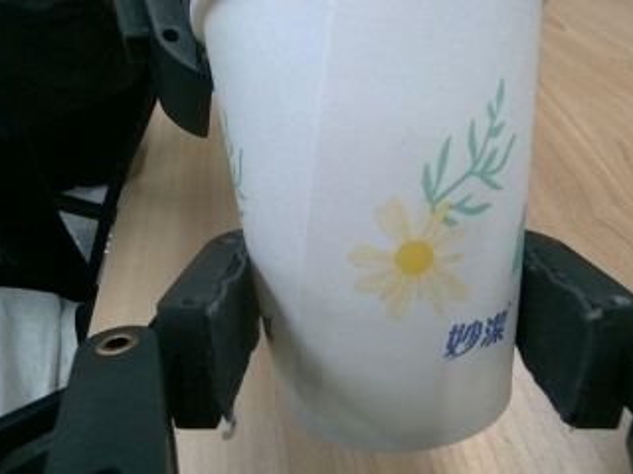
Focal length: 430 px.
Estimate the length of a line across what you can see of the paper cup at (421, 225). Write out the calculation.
True size ~ 5.1 cm
Opposite edges: (244, 225), (523, 225)
Apparent size = 523 - 244 = 279 px
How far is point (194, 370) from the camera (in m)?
0.070
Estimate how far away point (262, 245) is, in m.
0.079
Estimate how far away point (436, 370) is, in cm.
7.7
